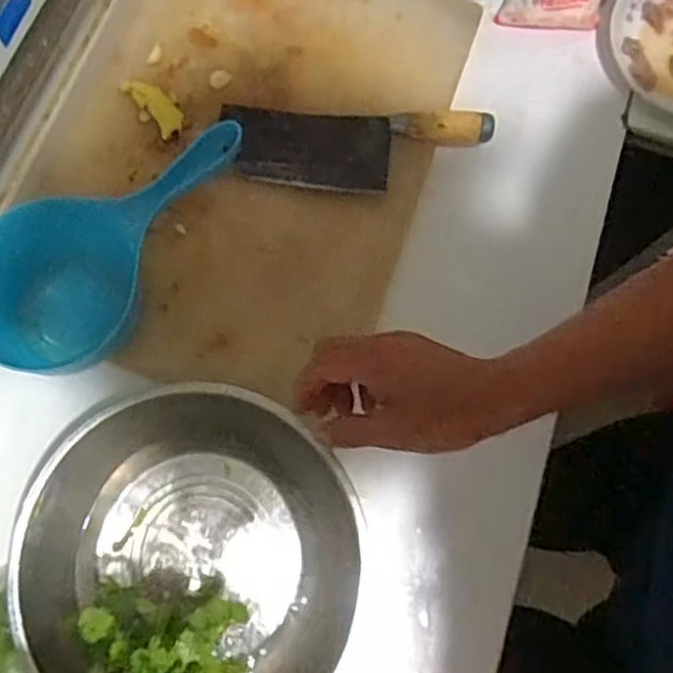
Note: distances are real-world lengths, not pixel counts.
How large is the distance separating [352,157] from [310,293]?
138 mm

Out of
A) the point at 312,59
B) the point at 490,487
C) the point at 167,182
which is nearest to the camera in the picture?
the point at 167,182

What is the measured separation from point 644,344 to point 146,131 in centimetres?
48.3

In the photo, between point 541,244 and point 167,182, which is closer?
point 167,182

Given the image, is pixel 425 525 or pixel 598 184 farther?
pixel 598 184

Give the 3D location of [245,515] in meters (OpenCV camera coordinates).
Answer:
(-0.080, 0.151, 0.626)

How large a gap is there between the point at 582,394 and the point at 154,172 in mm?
432

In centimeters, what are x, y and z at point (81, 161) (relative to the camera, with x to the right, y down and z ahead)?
(-25.2, -17.3, 67.6)

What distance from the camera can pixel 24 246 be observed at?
57.0 cm

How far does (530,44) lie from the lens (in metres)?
0.75

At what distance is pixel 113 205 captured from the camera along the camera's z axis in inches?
22.78

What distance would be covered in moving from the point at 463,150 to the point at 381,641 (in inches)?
17.98

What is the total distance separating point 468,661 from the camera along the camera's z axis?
60.8 centimetres

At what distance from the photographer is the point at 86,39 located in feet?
2.21

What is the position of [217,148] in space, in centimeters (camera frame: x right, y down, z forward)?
(-9.7, -15.4, 56.6)

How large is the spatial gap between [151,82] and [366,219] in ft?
0.87

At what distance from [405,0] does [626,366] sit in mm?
500

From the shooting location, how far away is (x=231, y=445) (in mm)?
633

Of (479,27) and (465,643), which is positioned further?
(479,27)

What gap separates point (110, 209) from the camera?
579 millimetres

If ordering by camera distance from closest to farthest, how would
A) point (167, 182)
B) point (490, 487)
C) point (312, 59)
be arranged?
point (167, 182), point (490, 487), point (312, 59)

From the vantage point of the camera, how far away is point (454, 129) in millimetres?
686

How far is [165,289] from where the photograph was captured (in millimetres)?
654
